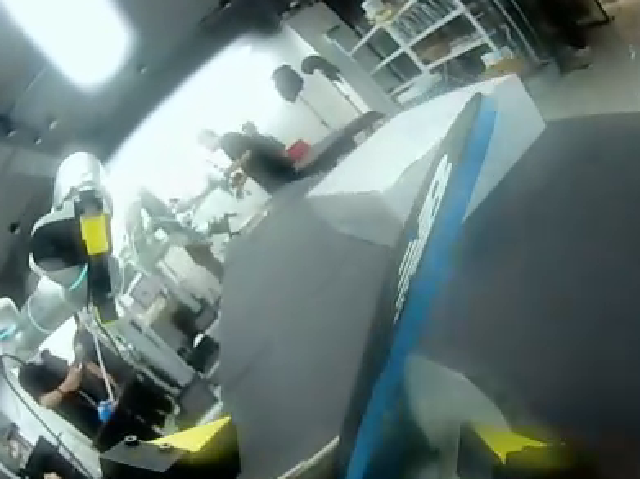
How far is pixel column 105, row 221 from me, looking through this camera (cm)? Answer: The depth is 29.5 centimetres.
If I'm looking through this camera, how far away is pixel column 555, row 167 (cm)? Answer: Looks like 33.2 centimetres.
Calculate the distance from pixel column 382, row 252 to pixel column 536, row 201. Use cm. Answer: Estimated: 23.8 centimetres.
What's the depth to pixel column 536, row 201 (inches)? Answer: Maybe 12.4 inches.
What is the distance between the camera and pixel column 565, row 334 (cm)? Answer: About 18.5 centimetres from the camera.
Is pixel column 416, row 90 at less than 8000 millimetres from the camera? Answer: Yes
